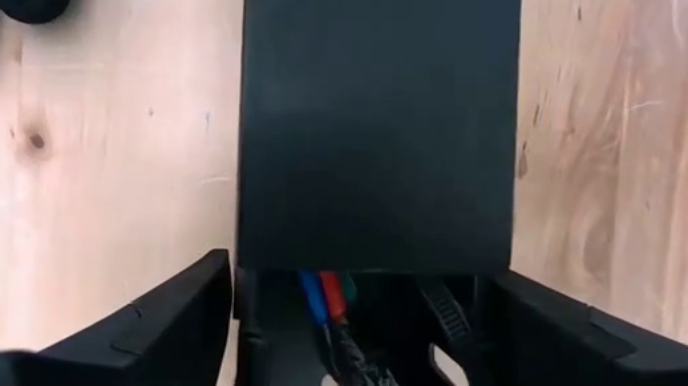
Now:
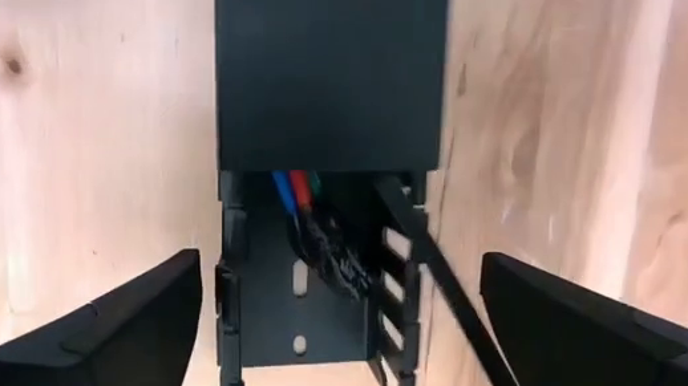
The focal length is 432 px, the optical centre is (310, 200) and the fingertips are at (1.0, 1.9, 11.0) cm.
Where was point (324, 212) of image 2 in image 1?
[361, 325]
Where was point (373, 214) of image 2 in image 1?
[419, 325]
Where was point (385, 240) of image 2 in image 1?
[433, 359]
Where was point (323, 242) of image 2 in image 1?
[359, 362]
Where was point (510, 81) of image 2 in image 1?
[577, 162]
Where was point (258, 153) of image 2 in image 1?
[282, 247]
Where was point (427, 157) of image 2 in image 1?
[490, 259]
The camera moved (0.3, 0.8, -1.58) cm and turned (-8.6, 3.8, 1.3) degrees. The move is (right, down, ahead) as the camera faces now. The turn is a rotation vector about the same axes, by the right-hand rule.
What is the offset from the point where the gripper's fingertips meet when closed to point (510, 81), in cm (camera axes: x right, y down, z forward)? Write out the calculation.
Match in image 1: (577, 162)
Lens distortion: small
Without the rotation = (577, 162) rotated by (8.6, -3.8, -1.3) degrees = (543, 92)
Parallax in x = 543 - 510 = 33 px
Pixels from centre = 543 - 310 = 233 px
Depth = (focal length * move right - pixels from centre * move ahead) / parallax = (432 * 0.3 - 233 * (-1.58)) / 33 = (129.6 - (-368.14)) / 33 = 497.74 / 33 = 15.1 cm
Right of the camera = (x - centre x) * depth / focal length = (510 - 310) * 15.1 / 432 = 7.0 cm
Down from the camera = (y - centre y) * depth / focal length = (81 - 200) * 15.1 / 432 = -4.2 cm
From the fingertips = (right, down, depth) - fingertips = (7.0, -4.2, 15.1) - (1.0, 1.9, 11.0) = (6.0, -6.1, 4.1) cm
Between the fingers? no
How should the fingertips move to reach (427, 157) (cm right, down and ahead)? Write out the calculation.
Match in image 1: (490, 259)
Lens distortion: small
Without the rotation = (490, 259) rotated by (8.6, -3.8, -1.3) degrees = (456, 189)
Parallax in y = 189 - 157 = 32 px
Pixels from centre = 189 - 200 = -11 px
Depth = (focal length * move down - pixels from centre * move ahead) / parallax = (432 * 0.8 - (-11) * (-1.58)) / 32 = (345.6 - 17.38) / 32 = 328.22 / 32 = 10.3 cm
Right of the camera = (x - centre x) * depth / focal length = (427 - 310) * 10.3 / 432 = 2.8 cm
Down from the camera = (y - centre y) * depth / focal length = (157 - 200) * 10.3 / 432 = -1.0 cm
From the fingertips = (right, down, depth) - fingertips = (2.8, -1.0, 10.3) - (1.0, 1.9, 11.0) = (1.8, -2.9, -0.7) cm
Between the fingers? no
